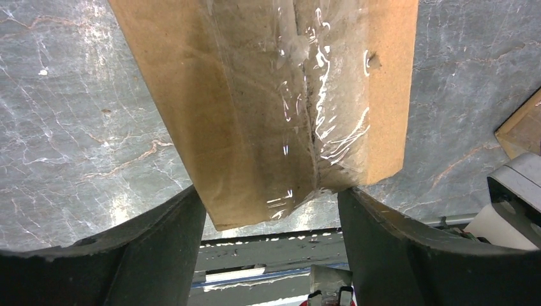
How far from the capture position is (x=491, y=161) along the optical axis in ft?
1.186

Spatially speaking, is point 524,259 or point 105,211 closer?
point 524,259

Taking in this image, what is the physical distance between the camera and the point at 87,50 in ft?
0.564

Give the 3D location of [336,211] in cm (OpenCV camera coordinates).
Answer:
(7.1, 6.7, 32.0)

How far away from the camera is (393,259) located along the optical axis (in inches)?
3.23

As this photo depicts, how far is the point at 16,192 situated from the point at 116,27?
145 millimetres

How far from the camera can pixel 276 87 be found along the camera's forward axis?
0.303 ft

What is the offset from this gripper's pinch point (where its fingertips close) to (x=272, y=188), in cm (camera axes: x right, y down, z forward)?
(0.1, -0.4, -3.4)

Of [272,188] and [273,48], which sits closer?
[273,48]

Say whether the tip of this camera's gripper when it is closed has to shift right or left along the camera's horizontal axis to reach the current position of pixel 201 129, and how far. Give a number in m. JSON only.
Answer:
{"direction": "left", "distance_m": 0.023}

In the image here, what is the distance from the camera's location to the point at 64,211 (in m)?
0.222

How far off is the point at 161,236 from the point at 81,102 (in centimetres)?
14.6

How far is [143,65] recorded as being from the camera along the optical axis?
8.1cm

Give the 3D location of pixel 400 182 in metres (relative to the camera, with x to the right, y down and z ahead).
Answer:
(0.149, 0.033, 0.327)

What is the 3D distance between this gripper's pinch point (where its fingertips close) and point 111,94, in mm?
132

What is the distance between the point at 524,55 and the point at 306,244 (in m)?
0.310

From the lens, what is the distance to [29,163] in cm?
19.5

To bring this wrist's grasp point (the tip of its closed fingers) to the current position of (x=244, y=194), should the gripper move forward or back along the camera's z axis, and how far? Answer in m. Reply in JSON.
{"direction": "back", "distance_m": 0.035}

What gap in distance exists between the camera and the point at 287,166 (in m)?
0.111

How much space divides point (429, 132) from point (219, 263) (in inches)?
10.71

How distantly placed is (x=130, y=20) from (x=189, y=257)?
9.4 cm

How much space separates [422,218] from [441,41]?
23.9cm

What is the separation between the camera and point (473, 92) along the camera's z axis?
0.288 m

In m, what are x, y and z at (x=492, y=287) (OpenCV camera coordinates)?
(0.039, 0.024, 0.050)

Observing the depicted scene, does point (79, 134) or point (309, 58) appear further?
point (79, 134)

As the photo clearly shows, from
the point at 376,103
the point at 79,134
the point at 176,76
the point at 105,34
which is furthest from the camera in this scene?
the point at 79,134

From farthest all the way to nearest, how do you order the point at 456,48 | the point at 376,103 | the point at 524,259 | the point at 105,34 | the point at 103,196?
the point at 456,48 > the point at 103,196 > the point at 105,34 > the point at 376,103 > the point at 524,259
